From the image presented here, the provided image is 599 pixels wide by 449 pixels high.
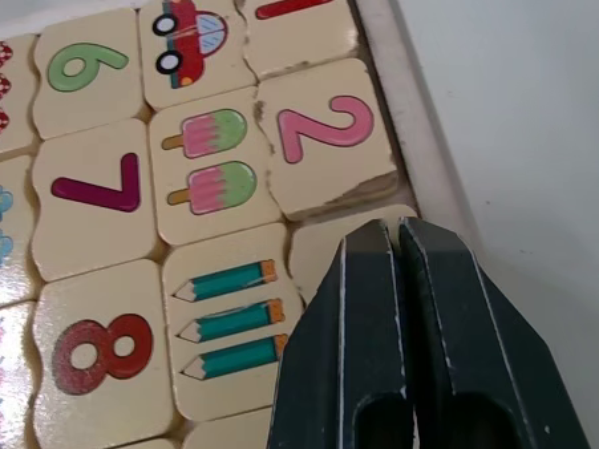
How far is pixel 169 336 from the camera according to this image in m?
0.107

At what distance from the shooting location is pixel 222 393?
0.101 m

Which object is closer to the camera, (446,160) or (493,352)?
(493,352)

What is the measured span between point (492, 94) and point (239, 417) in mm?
87

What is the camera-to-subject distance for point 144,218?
0.117 m

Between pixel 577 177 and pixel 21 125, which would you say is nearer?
pixel 577 177

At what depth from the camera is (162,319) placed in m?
0.108

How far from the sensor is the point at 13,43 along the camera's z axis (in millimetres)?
143

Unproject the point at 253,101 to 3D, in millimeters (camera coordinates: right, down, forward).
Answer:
(-11, -29, 123)

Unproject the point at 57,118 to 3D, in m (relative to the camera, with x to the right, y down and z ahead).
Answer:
(-0.059, -0.026, 0.131)

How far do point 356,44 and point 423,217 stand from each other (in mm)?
45

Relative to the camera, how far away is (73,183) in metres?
0.123

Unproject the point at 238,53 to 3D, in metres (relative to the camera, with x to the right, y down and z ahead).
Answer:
(-0.015, -0.042, 0.128)

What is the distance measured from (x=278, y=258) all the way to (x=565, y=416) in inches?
2.49

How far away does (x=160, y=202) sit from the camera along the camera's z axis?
11.7 cm

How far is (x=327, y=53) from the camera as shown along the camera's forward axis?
122 millimetres

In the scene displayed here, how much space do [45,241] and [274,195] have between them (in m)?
0.052

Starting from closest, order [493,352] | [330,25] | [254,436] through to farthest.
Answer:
[493,352]
[254,436]
[330,25]

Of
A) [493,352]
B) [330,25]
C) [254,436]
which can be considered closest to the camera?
[493,352]

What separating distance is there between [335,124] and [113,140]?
0.052 metres

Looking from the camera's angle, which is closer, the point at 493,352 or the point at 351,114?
the point at 493,352

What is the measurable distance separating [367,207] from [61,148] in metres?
0.074

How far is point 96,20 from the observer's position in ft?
0.460
